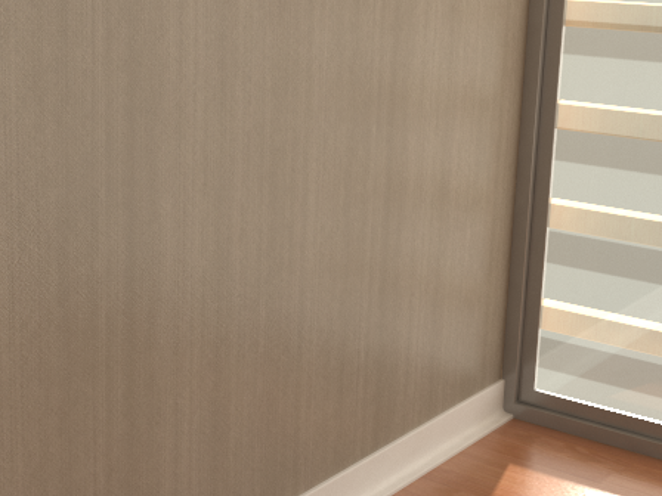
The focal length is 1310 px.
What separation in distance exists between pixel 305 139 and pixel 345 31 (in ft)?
0.94

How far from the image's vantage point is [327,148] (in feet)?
10.5

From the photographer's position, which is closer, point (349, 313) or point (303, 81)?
point (303, 81)

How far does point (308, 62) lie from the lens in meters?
3.06

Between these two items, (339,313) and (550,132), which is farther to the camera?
(550,132)

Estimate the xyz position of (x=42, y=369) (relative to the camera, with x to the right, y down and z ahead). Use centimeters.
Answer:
(-56, 24, 249)

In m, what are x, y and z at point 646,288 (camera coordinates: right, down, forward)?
(0.91, 0.12, 3.96)

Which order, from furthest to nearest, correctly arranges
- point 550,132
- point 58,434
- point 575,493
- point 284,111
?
point 550,132 → point 575,493 → point 284,111 → point 58,434

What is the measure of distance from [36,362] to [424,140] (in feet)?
4.81

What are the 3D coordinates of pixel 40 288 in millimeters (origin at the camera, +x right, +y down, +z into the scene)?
(-549, 78, 2446)

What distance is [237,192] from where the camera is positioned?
2.91 meters

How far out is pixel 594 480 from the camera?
385 cm

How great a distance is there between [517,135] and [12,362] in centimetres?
208

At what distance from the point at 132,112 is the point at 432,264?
138 centimetres

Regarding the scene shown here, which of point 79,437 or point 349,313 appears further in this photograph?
point 349,313

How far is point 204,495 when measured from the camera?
9.90 ft

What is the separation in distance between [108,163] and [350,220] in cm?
93

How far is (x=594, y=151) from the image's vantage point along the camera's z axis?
3963 millimetres

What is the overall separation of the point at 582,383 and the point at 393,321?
820 millimetres

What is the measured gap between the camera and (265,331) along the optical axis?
3105mm

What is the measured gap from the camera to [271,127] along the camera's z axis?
2.98 m

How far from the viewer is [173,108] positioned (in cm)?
268

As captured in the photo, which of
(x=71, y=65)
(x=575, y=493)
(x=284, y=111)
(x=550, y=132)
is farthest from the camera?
(x=550, y=132)
